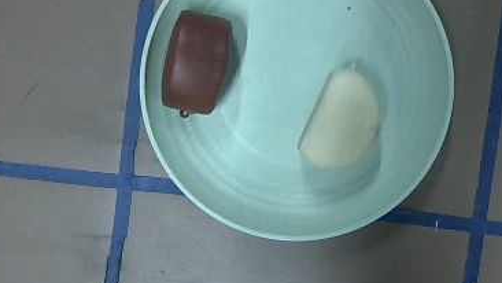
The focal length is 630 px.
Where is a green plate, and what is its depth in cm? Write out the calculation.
Pixel: (314, 2)
Edge pixels: (140, 83), (453, 83)
Span in pixels = 453 - 140 = 313 px
Real span: about 20.0 cm
Depth = focal length * real span / span in pixels = 630 * 20.0 / 313 = 40.3 cm
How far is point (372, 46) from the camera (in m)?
0.429
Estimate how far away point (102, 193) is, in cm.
42.8
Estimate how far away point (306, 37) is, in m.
0.427
